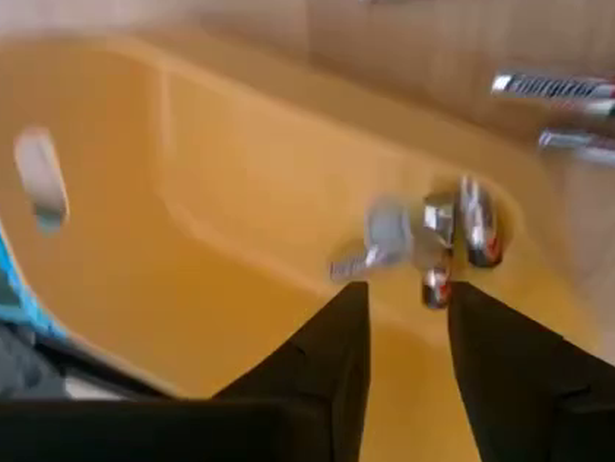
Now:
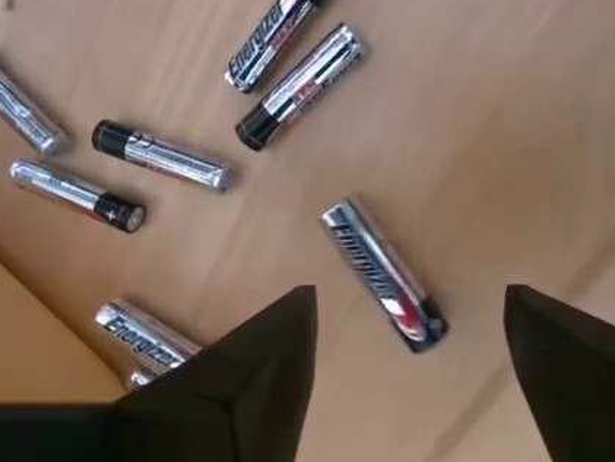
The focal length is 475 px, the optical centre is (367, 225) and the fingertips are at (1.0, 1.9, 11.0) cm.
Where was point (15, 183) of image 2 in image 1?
[366, 3]
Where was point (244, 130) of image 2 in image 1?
out of view
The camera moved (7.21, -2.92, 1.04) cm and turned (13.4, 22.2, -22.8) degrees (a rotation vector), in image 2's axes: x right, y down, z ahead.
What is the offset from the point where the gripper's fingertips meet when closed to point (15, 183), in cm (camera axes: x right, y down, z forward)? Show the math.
Same point in image 1: (366, 3)
Lens distortion: small
With the camera's turn undone = (366, 3) rotated by (-13.4, -22.2, 22.8) degrees = (249, 99)
Shift in x = 249 - 15 = 234 px
Pixels from centre = 249 - 367 = -118 px
Depth = (focal length · move right - pixels from centre · move ahead) / shift = (475 · 7.21 - (-118) · 1.04) / 234 = (3424.75 - (-122.72)) / 234 = 3547.47 / 234 = 15.2 cm
Right of the camera ≈ -11.5 cm
Down from the camera ≈ -1.4 cm
From the fingertips = (right, down, depth) - fingertips = (-11.5, -1.4, 15.2) - (1.0, 1.9, 11.0) = (-12.5, -3.3, 4.2) cm
Is that point where the fingertips would close? no
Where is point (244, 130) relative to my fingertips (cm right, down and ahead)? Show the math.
Same point in image 1: out of view, so can't triangulate
Depth ≈ 13.0 cm
Right of the camera = (x - centre x) · depth / focal length = (244 - 367) · 13.0 / 475 = -3.4 cm
Down from the camera = (y - centre y) · depth / focal length = (130 - 225) · 13.0 / 475 = -2.6 cm
From the fingertips = (right, down, depth) - fingertips = (-3.4, -2.6, 13.0) - (1.0, 1.9, 11.0) = (-4.4, -4.5, 2.0) cm
Is that point where the fingertips would close? no
